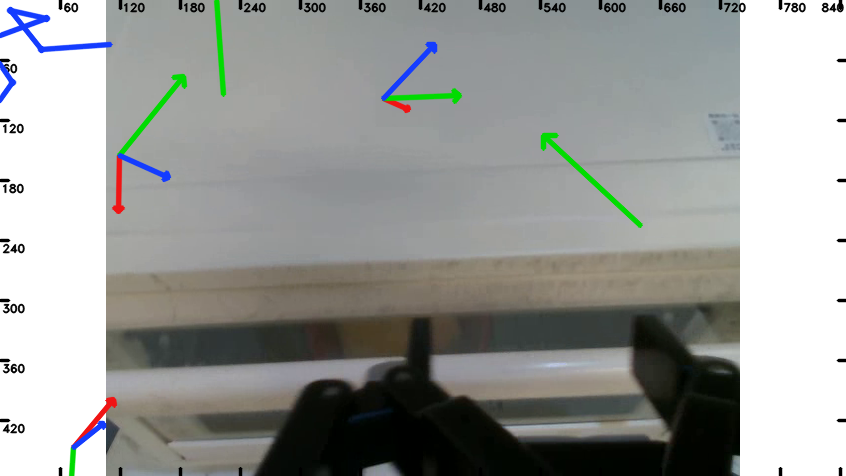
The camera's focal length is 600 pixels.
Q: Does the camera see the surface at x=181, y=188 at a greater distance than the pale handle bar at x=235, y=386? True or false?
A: True.
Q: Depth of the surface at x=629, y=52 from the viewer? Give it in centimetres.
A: I'd say 36.5cm.
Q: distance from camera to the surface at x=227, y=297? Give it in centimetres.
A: Roughly 29.1cm from the viewpoint.
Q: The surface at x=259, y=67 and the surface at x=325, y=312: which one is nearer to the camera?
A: The surface at x=325, y=312 sits closer.
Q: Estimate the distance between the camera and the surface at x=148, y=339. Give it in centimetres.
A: Depth: 32.3cm.
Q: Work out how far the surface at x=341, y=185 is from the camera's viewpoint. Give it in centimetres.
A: Estimated at 30.5cm.
